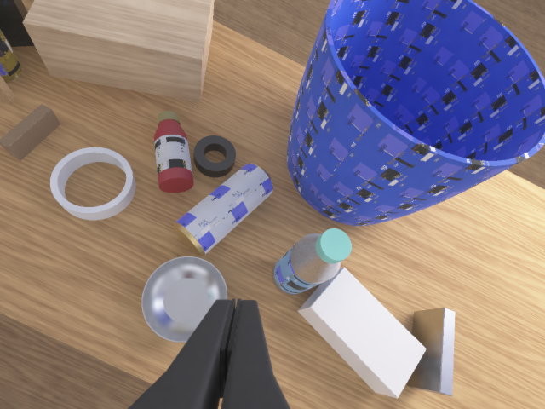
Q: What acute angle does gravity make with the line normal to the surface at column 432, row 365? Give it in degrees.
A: 90 degrees
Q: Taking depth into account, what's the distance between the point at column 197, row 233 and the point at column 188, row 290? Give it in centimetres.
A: 7.6 cm
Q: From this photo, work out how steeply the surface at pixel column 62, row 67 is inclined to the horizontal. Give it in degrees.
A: 90 degrees
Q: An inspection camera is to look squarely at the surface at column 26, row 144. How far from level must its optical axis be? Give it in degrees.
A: 0 degrees
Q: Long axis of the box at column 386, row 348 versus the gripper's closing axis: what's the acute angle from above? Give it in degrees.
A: 43 degrees
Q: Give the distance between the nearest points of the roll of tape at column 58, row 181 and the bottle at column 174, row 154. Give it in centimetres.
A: 3.0 cm
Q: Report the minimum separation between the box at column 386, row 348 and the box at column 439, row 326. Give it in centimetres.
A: 1.1 cm
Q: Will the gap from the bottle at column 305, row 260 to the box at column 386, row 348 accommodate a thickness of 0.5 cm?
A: yes
